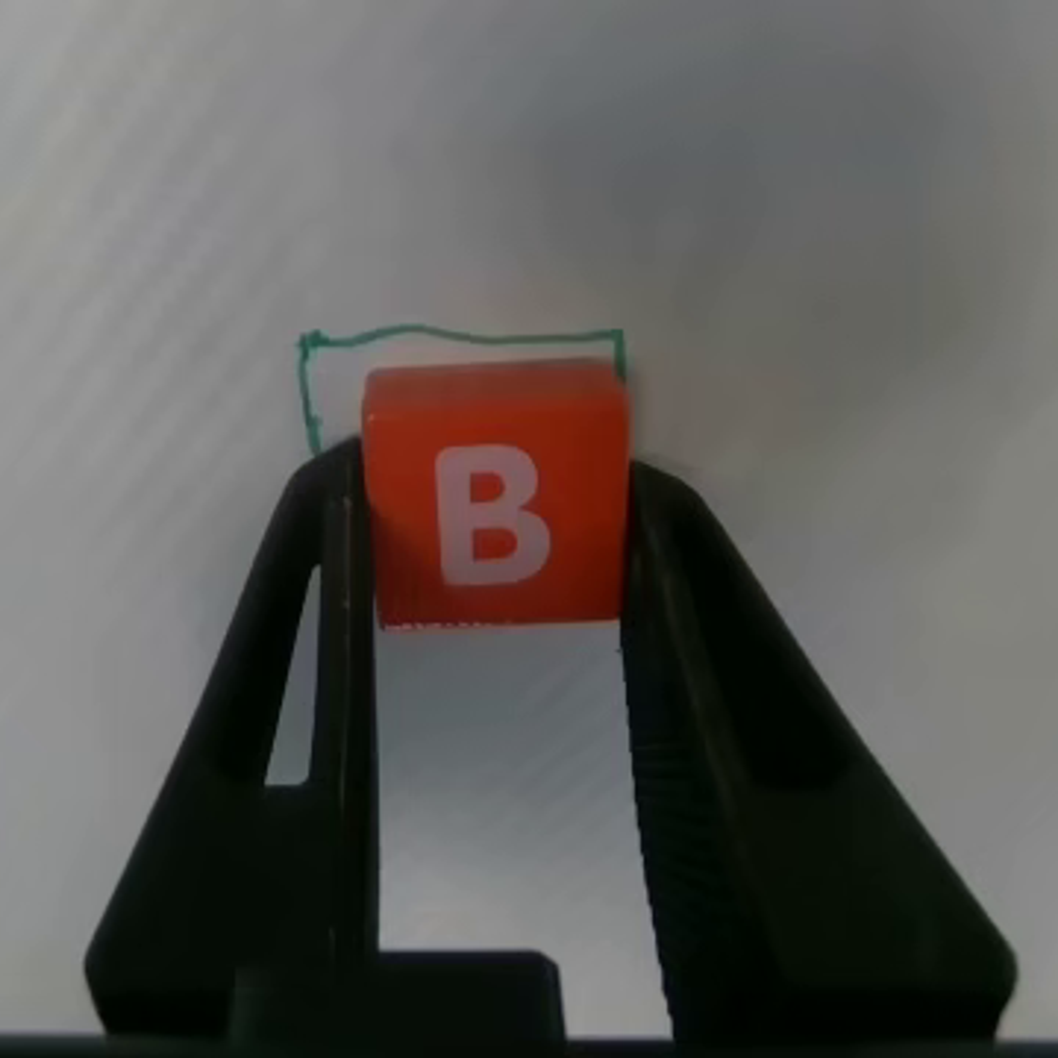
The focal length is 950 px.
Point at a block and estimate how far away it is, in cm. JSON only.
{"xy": [498, 439], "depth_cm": 10.6}
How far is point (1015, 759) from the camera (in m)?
0.150
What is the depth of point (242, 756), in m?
0.085
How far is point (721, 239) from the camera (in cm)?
11.2
